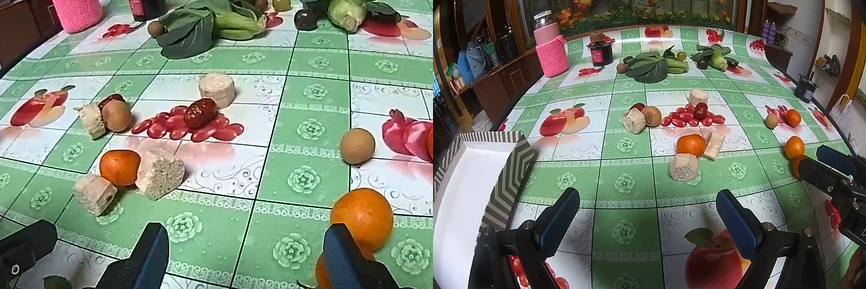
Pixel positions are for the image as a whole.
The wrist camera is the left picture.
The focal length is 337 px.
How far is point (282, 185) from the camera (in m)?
0.216
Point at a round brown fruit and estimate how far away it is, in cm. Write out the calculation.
Pixel: (357, 146)
Opposite edges: (357, 127), (357, 166)
Apparent size = 166 - 127 = 39 px
Actual size ≈ 2.5 cm
Distance = focal length · actual size / apparent size = 337 · 2.5 / 39 = 21.6 cm
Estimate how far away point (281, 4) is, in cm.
42.5
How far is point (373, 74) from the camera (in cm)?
29.6
